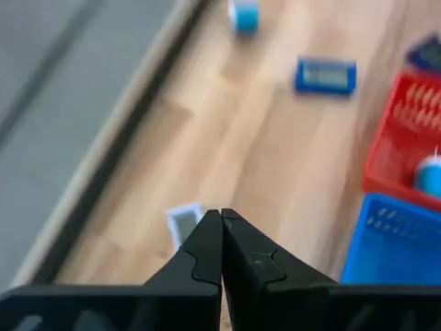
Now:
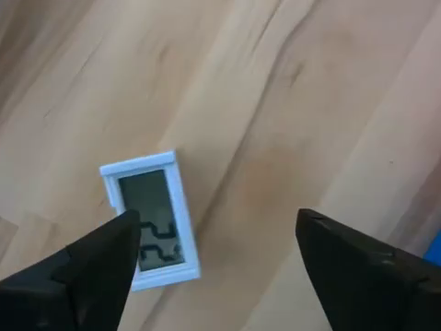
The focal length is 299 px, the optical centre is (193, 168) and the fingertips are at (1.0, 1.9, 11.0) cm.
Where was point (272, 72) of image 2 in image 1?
[244, 167]
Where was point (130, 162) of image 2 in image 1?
[182, 208]
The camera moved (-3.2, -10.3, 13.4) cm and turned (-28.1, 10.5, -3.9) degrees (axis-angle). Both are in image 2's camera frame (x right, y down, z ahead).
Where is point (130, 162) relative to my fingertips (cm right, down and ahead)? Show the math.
In image 1: (182, 208)
Lens distortion: small
Without the rotation = (182, 208) rotated by (28.1, -10.5, 3.9) degrees = (125, 52)
Disparity in y = 52 - 162 = -110 px
Pixels from centre = 52 - 168 = -116 px
Depth = (focal length * move down - pixels from centre * move ahead) / disparity = (299 * (-10.3) - (-116) * 13.4) / (-110) = (-3079.7 - (-1554.4)) / (-110) = -1525.3 / (-110) = 13.9 cm
Right of the camera = (x - centre x) * depth / focal length = (130 - 193) * 13.9 / 299 = -2.9 cm
Down from the camera = (y - centre y) * depth / focal length = (162 - 168) * 13.9 / 299 = -0.3 cm
From the fingertips = (right, down, depth) - fingertips = (-2.9, -0.3, 13.9) - (1.0, 1.9, 11.0) = (-3.9, -2.2, 2.9) cm
Between the fingers? no
